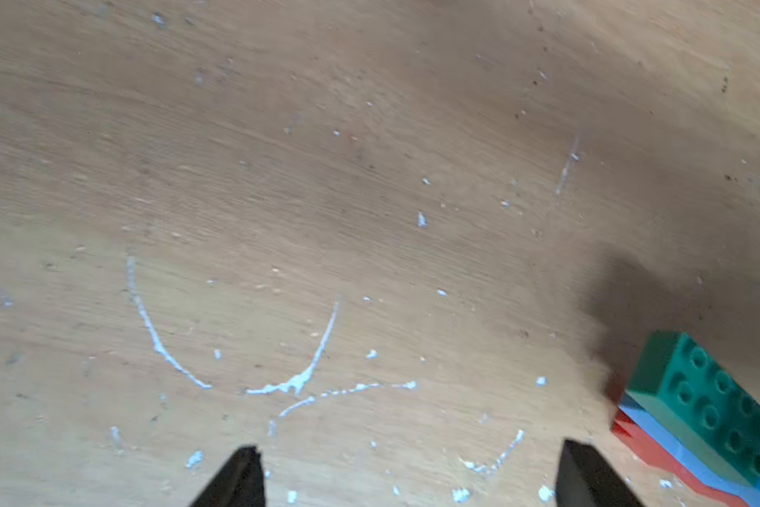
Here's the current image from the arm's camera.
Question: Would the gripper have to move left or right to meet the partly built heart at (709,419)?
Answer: Right

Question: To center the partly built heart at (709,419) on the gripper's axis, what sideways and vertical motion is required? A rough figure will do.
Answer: Right: 14 cm / down: 10 cm

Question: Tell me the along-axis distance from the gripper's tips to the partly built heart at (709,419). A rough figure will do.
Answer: Around 9 cm

